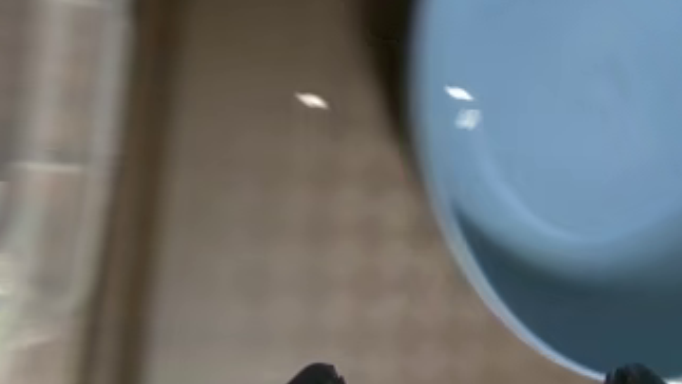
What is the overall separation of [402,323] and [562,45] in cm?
11.9

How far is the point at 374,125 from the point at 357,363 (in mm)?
79

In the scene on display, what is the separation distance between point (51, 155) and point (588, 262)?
185 millimetres

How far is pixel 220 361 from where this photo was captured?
0.218 metres

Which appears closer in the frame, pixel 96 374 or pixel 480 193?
pixel 96 374

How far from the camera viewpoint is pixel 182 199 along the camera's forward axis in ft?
0.691

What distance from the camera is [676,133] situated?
26.9 cm

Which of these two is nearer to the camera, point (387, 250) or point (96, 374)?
point (96, 374)

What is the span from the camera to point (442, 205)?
0.194 metres

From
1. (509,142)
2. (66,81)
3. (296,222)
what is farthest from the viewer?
(509,142)

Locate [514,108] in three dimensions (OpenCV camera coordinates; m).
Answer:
(0.063, -0.030, 0.243)

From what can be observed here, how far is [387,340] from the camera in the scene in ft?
0.771

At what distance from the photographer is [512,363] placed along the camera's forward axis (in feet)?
0.829

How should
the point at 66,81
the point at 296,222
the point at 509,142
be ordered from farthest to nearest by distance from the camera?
the point at 509,142, the point at 296,222, the point at 66,81

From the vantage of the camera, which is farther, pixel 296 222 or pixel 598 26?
pixel 598 26

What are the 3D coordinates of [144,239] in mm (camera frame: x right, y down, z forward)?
(-54, 13, 208)

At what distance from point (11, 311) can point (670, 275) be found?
0.742ft

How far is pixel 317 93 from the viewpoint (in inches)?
8.73

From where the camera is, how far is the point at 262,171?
0.218 m

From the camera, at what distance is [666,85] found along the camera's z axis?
266mm

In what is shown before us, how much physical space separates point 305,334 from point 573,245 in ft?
0.352

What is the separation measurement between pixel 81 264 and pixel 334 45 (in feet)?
0.317

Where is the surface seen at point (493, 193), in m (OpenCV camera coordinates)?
(0.055, 0.000, 0.242)
